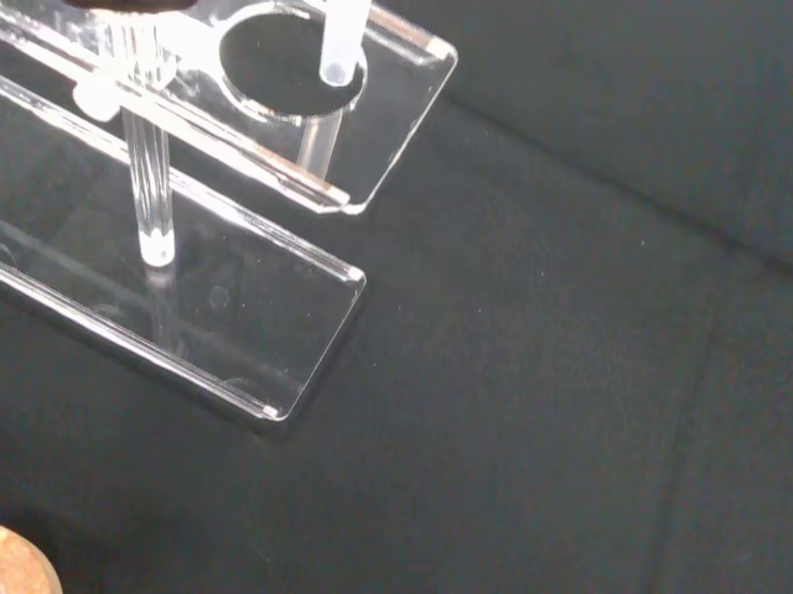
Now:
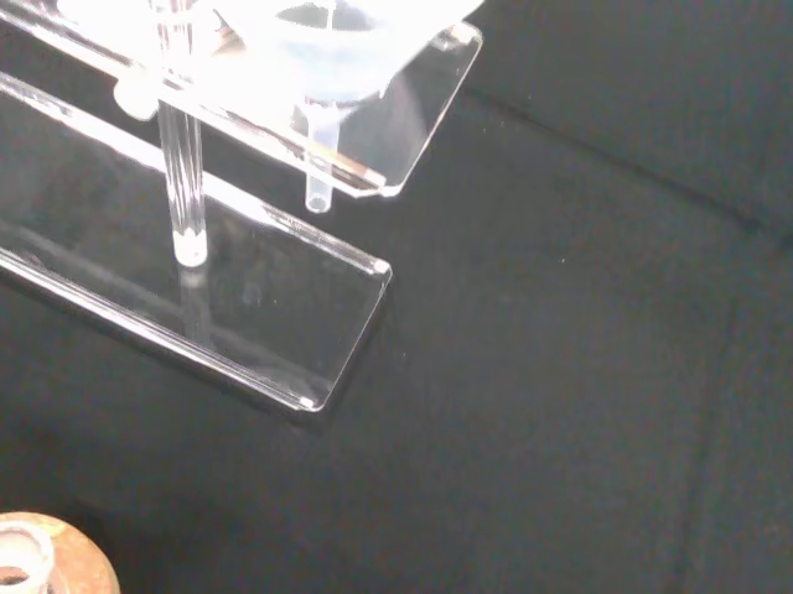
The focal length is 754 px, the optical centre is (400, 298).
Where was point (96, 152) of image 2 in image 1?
[66, 144]
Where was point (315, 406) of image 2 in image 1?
[279, 415]
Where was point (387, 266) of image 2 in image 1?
[361, 274]
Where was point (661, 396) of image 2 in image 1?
[632, 417]
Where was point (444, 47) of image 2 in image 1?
[418, 62]
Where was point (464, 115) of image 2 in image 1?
[448, 121]
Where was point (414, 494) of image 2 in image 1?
[377, 509]
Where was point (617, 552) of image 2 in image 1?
[580, 575]
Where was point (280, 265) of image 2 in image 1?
[251, 268]
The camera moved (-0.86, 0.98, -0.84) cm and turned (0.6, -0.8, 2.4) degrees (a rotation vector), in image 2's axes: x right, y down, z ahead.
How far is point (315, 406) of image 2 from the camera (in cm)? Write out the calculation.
In image 1: (279, 415)
Lens distortion: small
Corrected for the turn = (279, 415) rotated by (-0.6, 0.8, -2.4) degrees = (295, 428)
Disparity in y = 428 - 406 = 22 px
Pixels from centre = 428 - 298 = 130 px
Depth = (focal length · move down - pixels from centre · move ahead) / disparity = (754 · 0.98 - 130 · (-0.84)) / 22 = (738.92 - (-109.2)) / 22 = 848.12 / 22 = 38.6 cm
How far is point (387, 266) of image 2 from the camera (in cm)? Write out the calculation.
In image 1: (361, 274)
Lens distortion: small
Corrected for the turn = (361, 274) rotated by (-0.6, 0.8, -2.4) degrees = (371, 283)
Disparity in y = 283 - 266 = 17 px
Pixels from centre = 283 - 298 = -15 px
Depth = (focal length · move down - pixels from centre · move ahead) / disparity = (754 · 0.98 - (-15) · (-0.84)) / 17 = (738.92 - 12.6) / 17 = 726.32 / 17 = 42.7 cm
